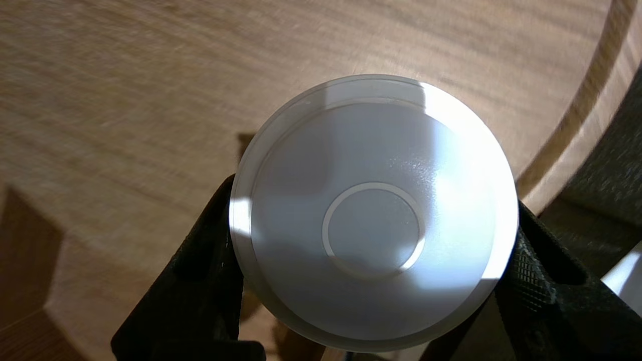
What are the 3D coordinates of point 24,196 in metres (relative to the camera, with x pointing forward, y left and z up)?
(0.188, 0.175, -0.007)

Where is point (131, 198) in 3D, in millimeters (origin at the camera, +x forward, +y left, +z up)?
(185, 110, -9)

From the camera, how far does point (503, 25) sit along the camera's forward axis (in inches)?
6.09

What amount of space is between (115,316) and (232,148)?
0.25 meters

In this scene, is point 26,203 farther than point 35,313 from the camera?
No

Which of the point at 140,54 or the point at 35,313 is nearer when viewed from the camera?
the point at 140,54

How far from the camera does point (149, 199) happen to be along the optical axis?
0.606ft

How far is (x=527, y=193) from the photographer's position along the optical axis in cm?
16.3

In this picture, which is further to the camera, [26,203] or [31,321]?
[31,321]

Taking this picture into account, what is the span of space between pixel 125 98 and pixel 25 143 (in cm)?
6.7

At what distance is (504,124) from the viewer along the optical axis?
164 mm

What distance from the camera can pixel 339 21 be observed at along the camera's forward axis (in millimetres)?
159

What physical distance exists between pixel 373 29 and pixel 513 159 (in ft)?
0.32

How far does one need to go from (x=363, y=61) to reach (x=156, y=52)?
110mm

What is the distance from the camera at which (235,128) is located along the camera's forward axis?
6.88 inches

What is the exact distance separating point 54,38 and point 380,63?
0.18 m

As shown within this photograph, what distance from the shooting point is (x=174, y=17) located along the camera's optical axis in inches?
6.55

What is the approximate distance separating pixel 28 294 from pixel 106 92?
23.9 centimetres

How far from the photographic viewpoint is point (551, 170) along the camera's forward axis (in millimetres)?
160

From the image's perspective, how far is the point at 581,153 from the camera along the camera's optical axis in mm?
158

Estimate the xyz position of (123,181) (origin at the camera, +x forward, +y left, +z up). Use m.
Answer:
(0.184, 0.114, 0.001)
